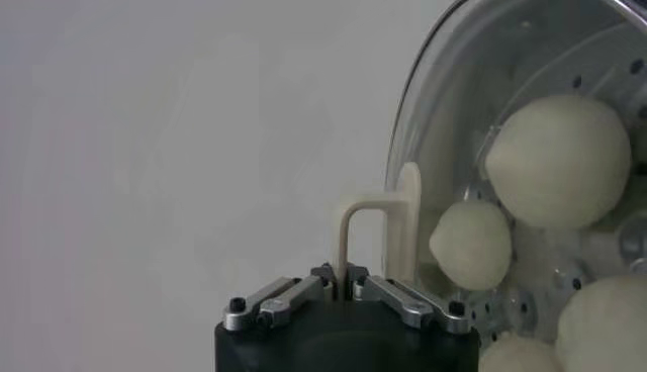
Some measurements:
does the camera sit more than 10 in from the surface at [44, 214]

Yes.

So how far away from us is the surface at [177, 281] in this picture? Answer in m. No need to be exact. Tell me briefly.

The range from the camera to the surface at [177, 281] is 0.46 m.

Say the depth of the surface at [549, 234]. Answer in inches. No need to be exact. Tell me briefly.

The distance from the camera to the surface at [549, 234] is 8 in.

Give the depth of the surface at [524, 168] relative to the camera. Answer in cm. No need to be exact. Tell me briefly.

From the lens, the surface at [524, 168] is about 18 cm away.

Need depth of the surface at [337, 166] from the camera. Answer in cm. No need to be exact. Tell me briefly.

Along the camera's viewing axis, the surface at [337, 166] is 46 cm out.

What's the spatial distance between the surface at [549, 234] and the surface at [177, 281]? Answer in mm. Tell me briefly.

As the crow flies, the surface at [549, 234] to the surface at [177, 281] is 441 mm.

